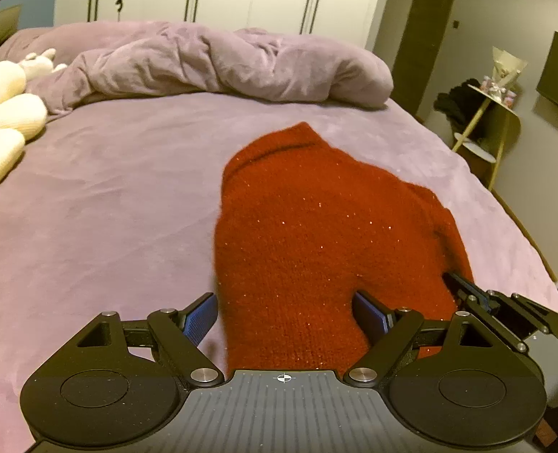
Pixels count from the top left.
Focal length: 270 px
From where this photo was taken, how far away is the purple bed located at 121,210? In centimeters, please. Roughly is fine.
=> About 27 centimeters from the camera.
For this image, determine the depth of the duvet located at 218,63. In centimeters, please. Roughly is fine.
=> Somewhere near 55 centimeters.
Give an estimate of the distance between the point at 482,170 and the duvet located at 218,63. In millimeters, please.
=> approx 1918 millimeters
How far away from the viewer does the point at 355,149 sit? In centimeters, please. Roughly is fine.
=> 45 centimeters, roughly.
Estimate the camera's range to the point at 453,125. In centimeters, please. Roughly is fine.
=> About 160 centimeters.
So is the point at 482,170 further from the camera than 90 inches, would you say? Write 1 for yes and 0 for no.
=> 0
